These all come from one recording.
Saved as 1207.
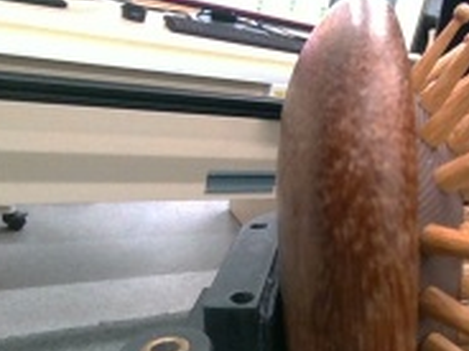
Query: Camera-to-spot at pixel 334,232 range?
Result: Roughly 65 mm
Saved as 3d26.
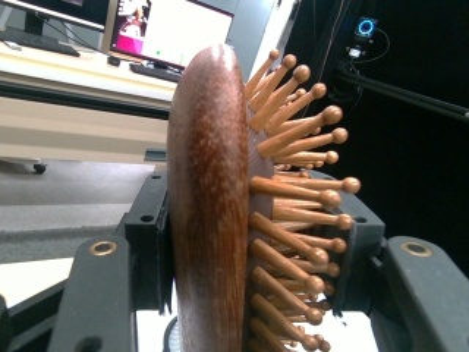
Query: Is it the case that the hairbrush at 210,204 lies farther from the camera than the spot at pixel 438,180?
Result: Nope
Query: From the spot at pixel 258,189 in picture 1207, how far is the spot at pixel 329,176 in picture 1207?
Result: Roughly 1567 mm
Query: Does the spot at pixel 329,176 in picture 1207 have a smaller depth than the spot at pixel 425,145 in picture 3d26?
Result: Yep
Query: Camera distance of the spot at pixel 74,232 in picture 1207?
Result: Roughly 1925 mm
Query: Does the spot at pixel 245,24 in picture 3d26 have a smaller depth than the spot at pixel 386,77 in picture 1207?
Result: Nope
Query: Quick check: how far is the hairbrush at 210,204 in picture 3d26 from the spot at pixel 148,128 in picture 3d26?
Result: Roughly 1504 mm
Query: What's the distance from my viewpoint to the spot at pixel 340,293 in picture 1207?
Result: Roughly 65 mm
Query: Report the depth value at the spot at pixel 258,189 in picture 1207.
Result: Roughly 1631 mm
